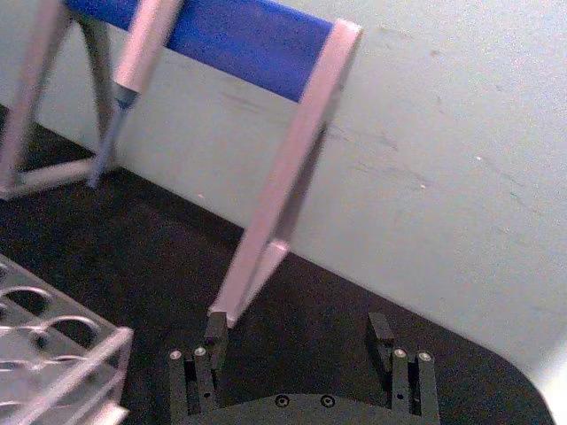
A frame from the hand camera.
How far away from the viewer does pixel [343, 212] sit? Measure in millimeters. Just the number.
442

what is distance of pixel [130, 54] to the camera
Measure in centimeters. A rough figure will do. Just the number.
29

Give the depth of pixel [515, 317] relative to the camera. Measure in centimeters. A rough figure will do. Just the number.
41

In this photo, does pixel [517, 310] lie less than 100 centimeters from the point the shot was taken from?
Yes

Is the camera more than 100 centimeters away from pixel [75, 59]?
No

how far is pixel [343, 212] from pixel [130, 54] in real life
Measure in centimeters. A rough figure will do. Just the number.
29

